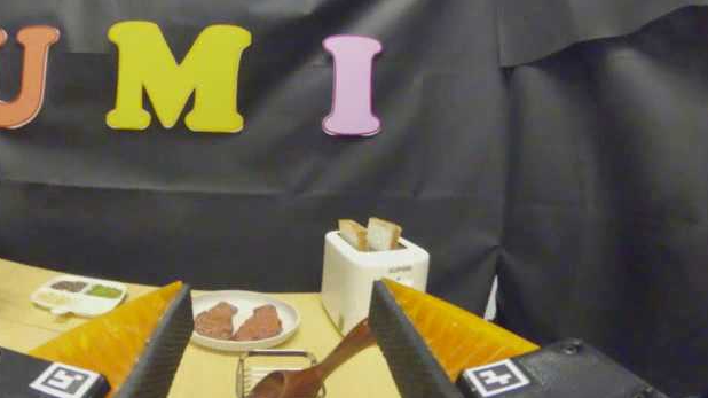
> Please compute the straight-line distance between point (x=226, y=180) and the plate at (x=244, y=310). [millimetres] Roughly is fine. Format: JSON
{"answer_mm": 388}
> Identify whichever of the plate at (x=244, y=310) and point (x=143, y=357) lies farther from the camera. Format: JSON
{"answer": "plate at (x=244, y=310)"}
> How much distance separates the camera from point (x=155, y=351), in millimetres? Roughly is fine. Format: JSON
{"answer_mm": 98}
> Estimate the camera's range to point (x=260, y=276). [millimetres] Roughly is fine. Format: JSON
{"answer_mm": 907}
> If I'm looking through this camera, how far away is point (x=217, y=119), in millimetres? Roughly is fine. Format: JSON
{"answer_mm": 815}
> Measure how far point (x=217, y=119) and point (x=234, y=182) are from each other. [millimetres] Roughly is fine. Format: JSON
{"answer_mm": 179}
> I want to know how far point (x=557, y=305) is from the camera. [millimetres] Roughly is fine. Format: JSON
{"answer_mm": 847}
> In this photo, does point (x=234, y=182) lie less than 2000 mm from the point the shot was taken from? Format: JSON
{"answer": true}
